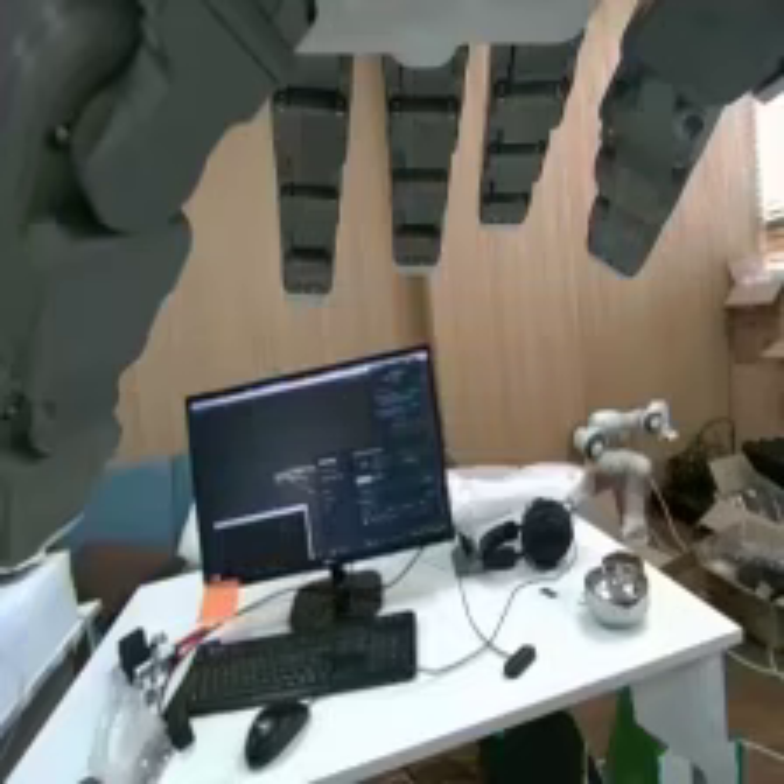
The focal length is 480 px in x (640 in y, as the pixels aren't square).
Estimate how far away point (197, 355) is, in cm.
252.6
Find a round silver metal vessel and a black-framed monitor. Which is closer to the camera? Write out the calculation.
Round silver metal vessel: pixel (617, 593), depth ≈ 83.6 cm
Black-framed monitor: pixel (320, 463), depth ≈ 102.1 cm
Depths: 83.6 < 102.1
Closer: round silver metal vessel
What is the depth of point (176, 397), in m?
2.518
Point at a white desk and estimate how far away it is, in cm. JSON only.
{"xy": [509, 652], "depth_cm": 82.0}
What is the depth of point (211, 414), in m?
1.019
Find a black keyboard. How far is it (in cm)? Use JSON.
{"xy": [302, 663], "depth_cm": 85.9}
